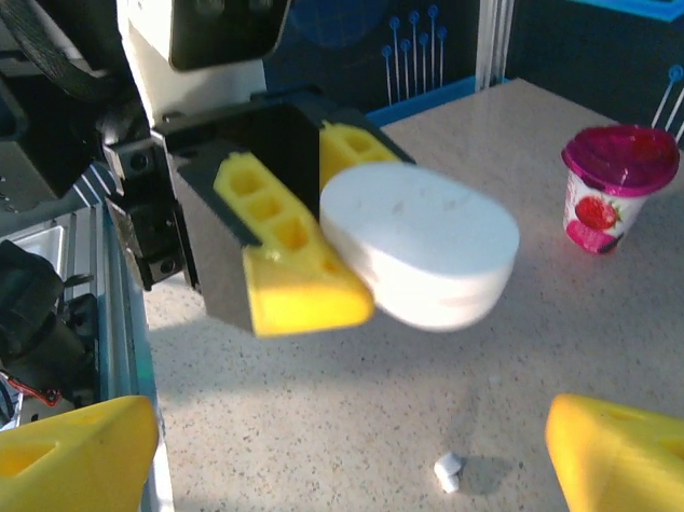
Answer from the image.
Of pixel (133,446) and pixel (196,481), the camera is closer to pixel (133,446).
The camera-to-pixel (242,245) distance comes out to 5 inches.
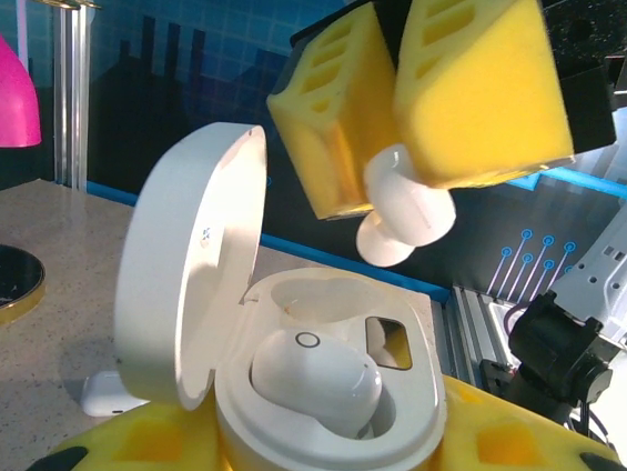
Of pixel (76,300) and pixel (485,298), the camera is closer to pixel (76,300).
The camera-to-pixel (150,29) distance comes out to 28 inches.
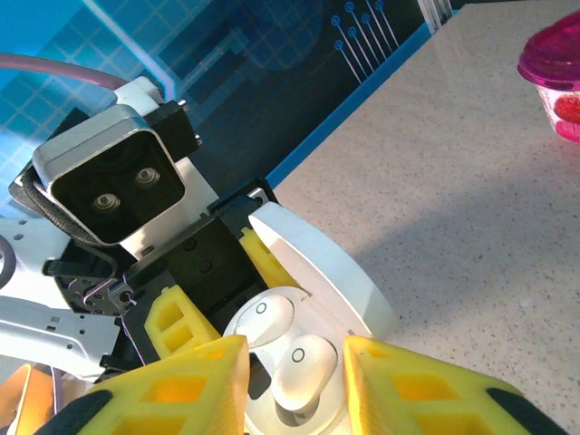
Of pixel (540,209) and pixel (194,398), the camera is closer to pixel (194,398).
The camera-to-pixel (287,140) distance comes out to 29 inches.
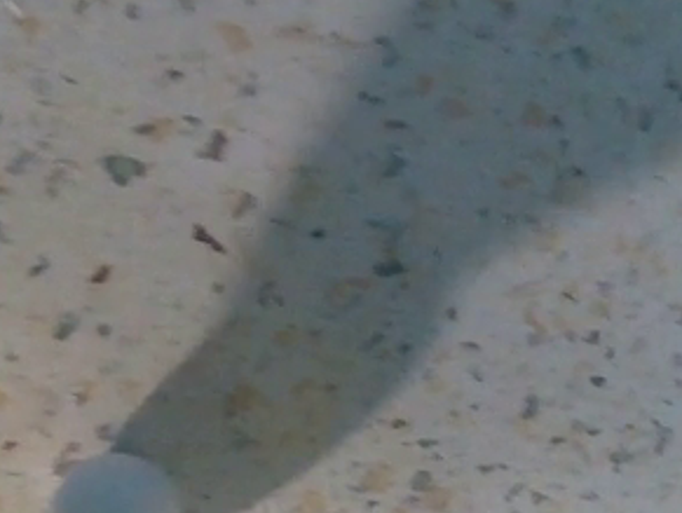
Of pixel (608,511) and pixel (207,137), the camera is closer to pixel (207,137).
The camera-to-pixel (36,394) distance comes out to 4 inches.
